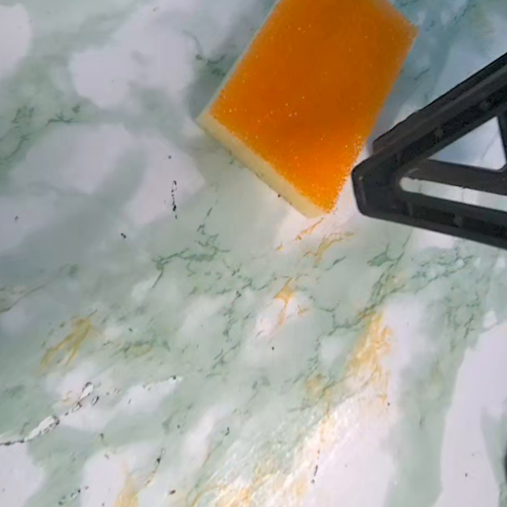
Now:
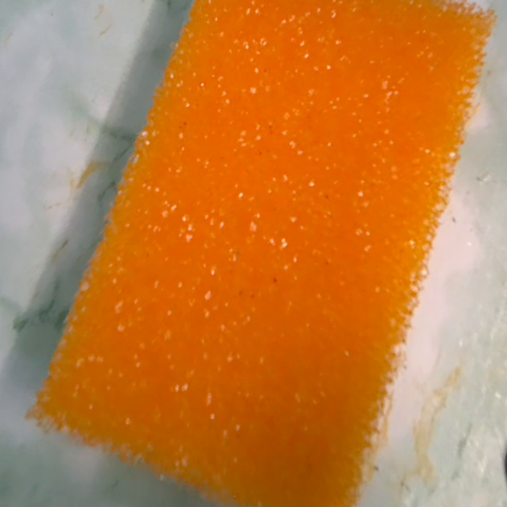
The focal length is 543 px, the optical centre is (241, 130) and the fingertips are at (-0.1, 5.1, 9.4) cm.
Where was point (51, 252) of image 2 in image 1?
[228, 44]
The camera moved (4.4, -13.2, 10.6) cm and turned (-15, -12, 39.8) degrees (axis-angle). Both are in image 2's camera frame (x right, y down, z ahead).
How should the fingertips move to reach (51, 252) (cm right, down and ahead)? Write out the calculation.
Same point in image 1: (228, 44)
Lens distortion: small
With the camera's turn undone = (228, 44) rotated by (15, 12, -39.8) degrees = (230, -109)
Shift in y = -109 - 252 = -361 px
Pixels from centre = -109 - 130 = -239 px
Depth = (focal length * move down - pixels from centre * move ahead) / shift = (543 * (-13.2) - (-239) * 10.6) / (-361) = (-7167.6 - (-2533.4)) / (-361) = -4634.2 / (-361) = 12.8 cm
Right of the camera: about -4.5 cm
Down from the camera: about 2.7 cm
From the fingertips = (right, down, depth) - fingertips = (-4.5, 2.7, 12.8) - (-0.1, 5.1, 9.4) = (-4.4, -2.4, 3.4) cm
Between the fingers? no
